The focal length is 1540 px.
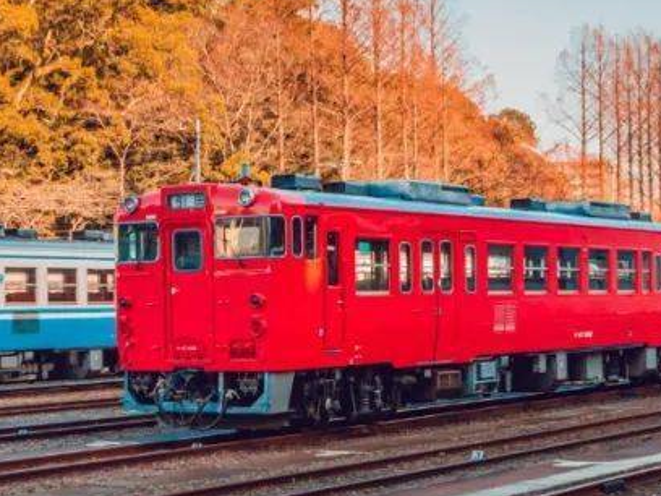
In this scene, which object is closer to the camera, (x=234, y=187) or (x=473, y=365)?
(x=234, y=187)

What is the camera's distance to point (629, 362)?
30.1 metres

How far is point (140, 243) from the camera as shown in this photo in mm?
20334

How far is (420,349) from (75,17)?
3529 centimetres

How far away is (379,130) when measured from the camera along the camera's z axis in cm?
5066

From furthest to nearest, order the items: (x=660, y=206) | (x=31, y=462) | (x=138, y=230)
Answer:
(x=660, y=206) → (x=138, y=230) → (x=31, y=462)

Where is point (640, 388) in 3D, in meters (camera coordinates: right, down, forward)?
(6.22, 2.83, 31.18)

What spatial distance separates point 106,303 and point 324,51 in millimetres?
23775

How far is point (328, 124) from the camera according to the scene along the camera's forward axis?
59496 mm

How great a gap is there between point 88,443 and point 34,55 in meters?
35.1

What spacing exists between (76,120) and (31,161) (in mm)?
2421

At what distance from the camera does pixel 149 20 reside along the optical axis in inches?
2223

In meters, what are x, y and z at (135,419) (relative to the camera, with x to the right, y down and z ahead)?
(-2.96, 2.59, 23.10)

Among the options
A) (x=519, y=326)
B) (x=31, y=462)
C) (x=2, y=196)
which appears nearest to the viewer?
(x=31, y=462)

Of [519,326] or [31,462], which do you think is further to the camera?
[519,326]

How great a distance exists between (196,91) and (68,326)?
24.8 metres

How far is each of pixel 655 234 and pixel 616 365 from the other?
2.73 metres

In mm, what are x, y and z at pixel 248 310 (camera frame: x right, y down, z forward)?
(-1020, 777, 19082)

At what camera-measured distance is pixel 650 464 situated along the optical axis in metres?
17.3

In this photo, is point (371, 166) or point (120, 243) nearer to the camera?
point (120, 243)

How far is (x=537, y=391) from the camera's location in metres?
27.7

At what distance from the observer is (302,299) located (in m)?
19.1

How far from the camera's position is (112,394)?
29.0 metres
